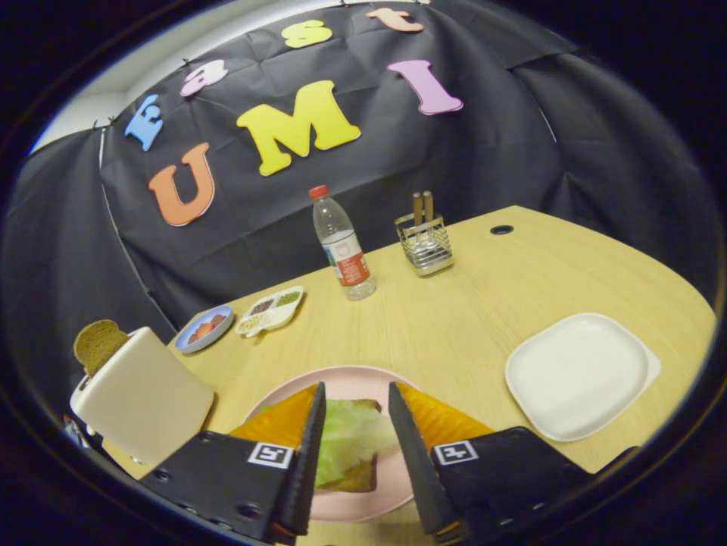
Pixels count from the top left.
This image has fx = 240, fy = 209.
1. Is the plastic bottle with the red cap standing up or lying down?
Standing upright
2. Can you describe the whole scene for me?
A gripper with two dark and orange fingers reaches over a pink plate holding bread topped with lettuce, on a light wooden table. Around it are a white toaster with a slice of bread in it, a plastic bottle, a metal utensil basket, a white tray and a couple of dishes of food. Behind the table hangs black cloth decorated with colourful letters spelling "Fast UMI".
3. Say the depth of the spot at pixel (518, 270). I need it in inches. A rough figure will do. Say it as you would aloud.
Thirteen inches.
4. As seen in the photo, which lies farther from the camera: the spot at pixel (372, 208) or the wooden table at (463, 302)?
The spot at pixel (372, 208).
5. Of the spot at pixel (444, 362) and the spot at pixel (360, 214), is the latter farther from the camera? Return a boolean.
True
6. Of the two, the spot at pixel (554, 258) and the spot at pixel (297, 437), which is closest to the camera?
The spot at pixel (297, 437).
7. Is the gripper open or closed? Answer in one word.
Open
